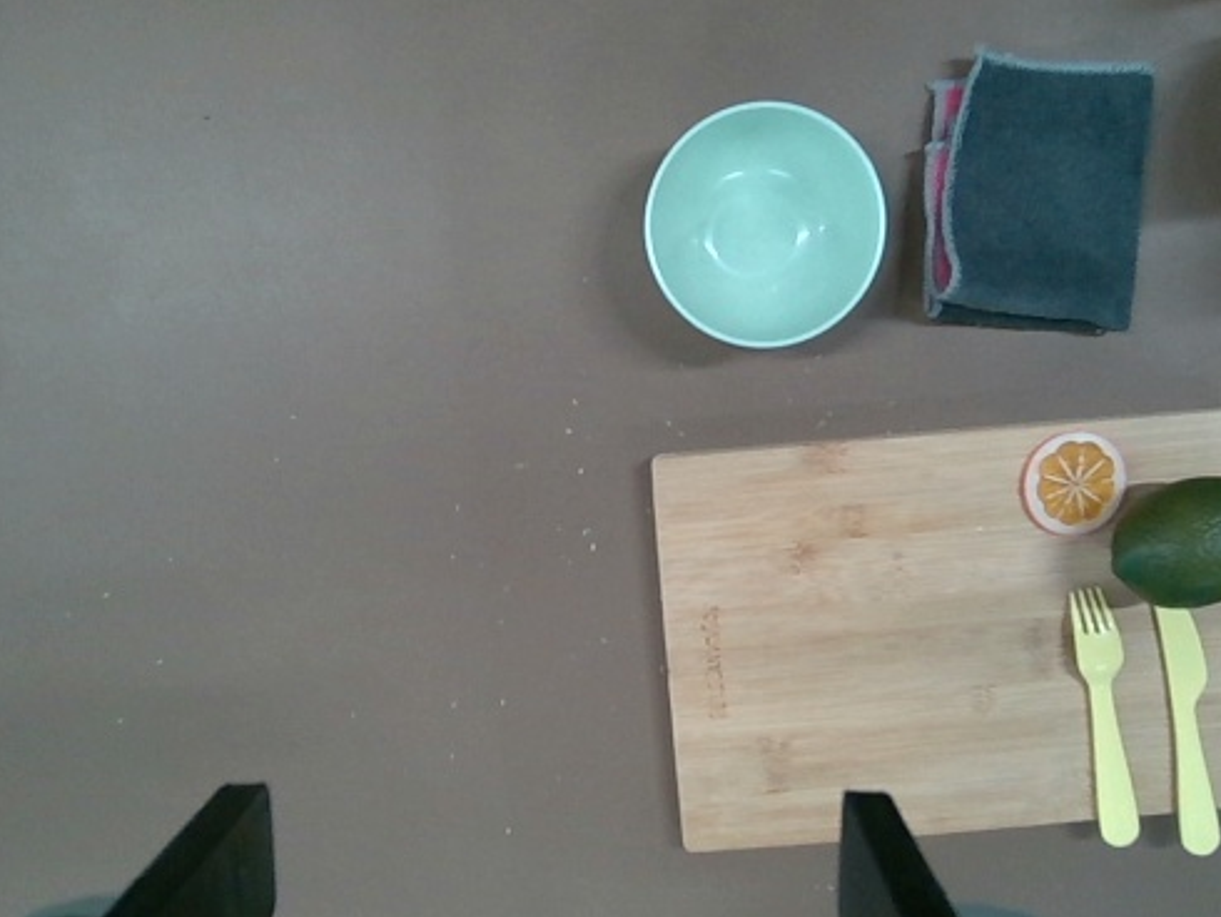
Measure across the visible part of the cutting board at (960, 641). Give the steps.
Real size ~ 23.7 cm
Endpoints: (944, 431), (976, 829)
Size in the image = sqrt((976 - 944)**2 + (829 - 431)**2) = 399 px
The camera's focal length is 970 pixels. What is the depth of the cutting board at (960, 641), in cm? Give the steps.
Distance = focal length * real size / size in the image = 970 * 23.7 / 399 = 57.6 cm
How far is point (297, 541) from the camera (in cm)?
55.5
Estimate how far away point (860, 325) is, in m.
0.533
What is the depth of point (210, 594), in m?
0.560
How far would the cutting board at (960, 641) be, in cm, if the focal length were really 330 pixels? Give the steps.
Distance = focal length * real size / size in the image = 330 * 23.7 / 399 = 19.6 cm
